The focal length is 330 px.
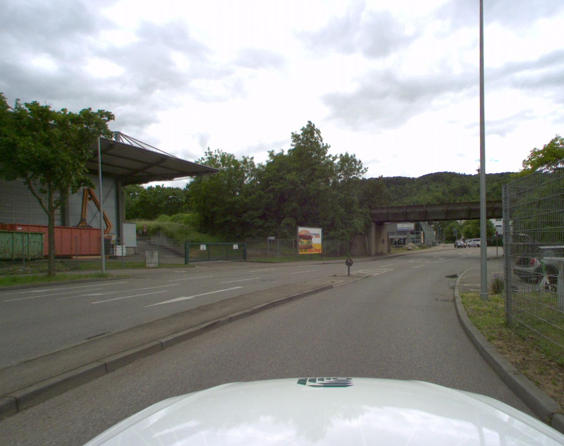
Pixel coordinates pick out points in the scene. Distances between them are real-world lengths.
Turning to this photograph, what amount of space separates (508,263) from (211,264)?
82.2ft

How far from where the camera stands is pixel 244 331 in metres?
6.26

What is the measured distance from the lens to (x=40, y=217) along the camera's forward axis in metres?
31.2

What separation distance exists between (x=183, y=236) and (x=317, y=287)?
34.0 meters

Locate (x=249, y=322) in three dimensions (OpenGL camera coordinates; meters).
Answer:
(-0.63, -2.06, -6.95)

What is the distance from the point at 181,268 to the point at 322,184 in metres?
20.5

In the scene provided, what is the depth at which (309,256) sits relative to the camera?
36332 mm

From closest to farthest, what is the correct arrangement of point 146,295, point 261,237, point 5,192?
point 146,295, point 5,192, point 261,237

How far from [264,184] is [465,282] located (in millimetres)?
32142

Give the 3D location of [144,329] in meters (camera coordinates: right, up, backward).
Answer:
(-2.35, -1.85, -6.03)

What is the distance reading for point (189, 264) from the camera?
2617 centimetres

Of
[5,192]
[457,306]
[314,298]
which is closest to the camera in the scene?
[457,306]

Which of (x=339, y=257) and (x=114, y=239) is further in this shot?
(x=339, y=257)

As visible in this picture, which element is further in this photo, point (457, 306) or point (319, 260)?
point (319, 260)

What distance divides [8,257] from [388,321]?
21914 mm

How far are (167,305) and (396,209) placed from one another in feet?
120

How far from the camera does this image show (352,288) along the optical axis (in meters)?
12.4

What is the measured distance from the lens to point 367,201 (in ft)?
169

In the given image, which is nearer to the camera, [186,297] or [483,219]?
[483,219]

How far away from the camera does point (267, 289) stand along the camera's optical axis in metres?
11.4

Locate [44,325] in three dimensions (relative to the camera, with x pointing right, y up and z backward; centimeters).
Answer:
(-470, -206, -717)

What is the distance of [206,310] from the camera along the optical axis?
7.81 metres

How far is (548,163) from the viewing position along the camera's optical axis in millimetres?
4064
